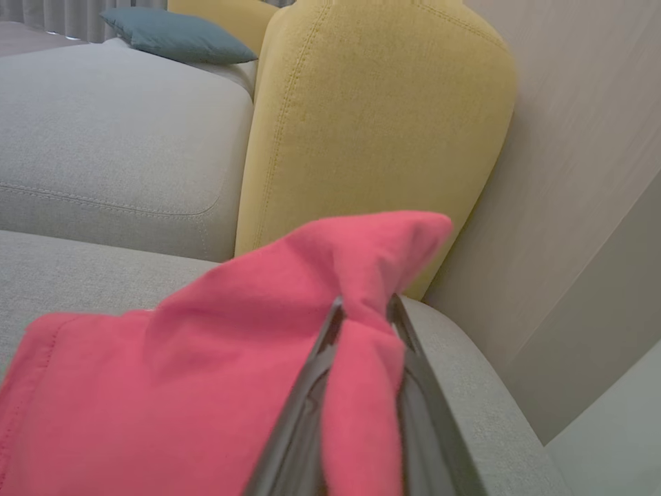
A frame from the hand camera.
What's nearer the camera in this picture, the spot at [56, 262] or the spot at [194, 151]? Use a full sentence.
=> Checking the spot at [56, 262] against the spot at [194, 151], the one with less depth is the spot at [56, 262].
Estimate the true distance between the spot at [623, 439] and the spot at [56, 262]. (Unit: centimetres) Use a full sentence.
=> Measured point to point, the spot at [623, 439] and the spot at [56, 262] are 72.5 cm apart.
For this image, determine the depth of the spot at [564, 62]. (Unit: centimetres) Use a full sentence.
=> Relative to the camera, the spot at [564, 62] sits at a depth of 39.4 cm.
